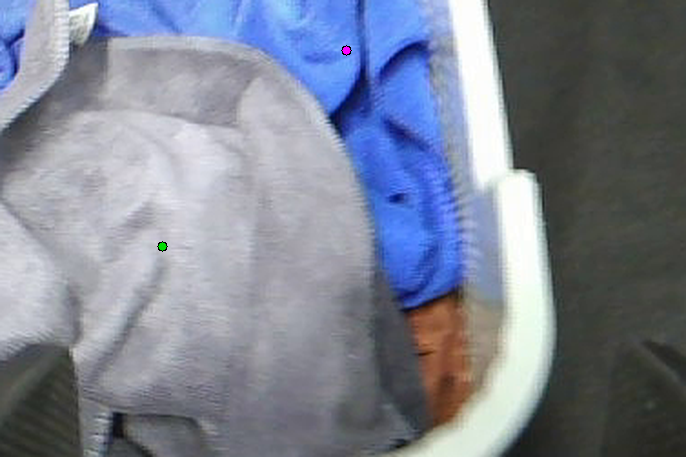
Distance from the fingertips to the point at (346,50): 29.2 cm.
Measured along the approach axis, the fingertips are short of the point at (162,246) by 20.3 cm.
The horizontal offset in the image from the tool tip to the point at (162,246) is 6.4 cm to the left.
